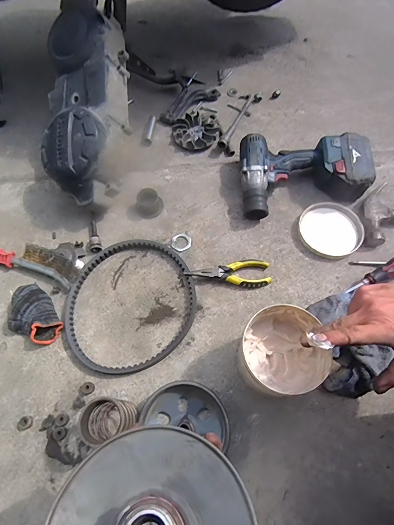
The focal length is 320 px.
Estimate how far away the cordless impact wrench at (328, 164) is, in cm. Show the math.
Edges: (241, 178), (375, 169)
True size across the view: about 27.5 cm
Size in the image = sqrt((375 - 241)^2 + (178 - 169)^2) = 134 px
Depth = focal length * true size / size in the image = 320 * 27.5 / 134 = 65.7 cm
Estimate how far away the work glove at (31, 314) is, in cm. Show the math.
Edges: (35, 284), (35, 344)
True size across the view: about 10.6 cm
Size in the image = 344 - 284 = 60 px
Depth = focal length * true size / size in the image = 320 * 10.6 / 60 = 56.5 cm
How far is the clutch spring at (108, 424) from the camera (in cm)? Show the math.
Edges: (80, 436), (136, 406)
True size across the view: about 9.0 cm
Size in the image = sqrt((136 - 80)^2 + (436 - 406)^2) = 64 px
Depth = focal length * true size / size in the image = 320 * 9.0 / 64 = 45.0 cm
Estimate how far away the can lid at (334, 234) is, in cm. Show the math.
Edges: (297, 230), (364, 230)
True size across the view: about 13.4 cm
Size in the image = 364 - 297 = 67 px
Depth = focal length * true size / size in the image = 320 * 13.4 / 67 = 64.0 cm
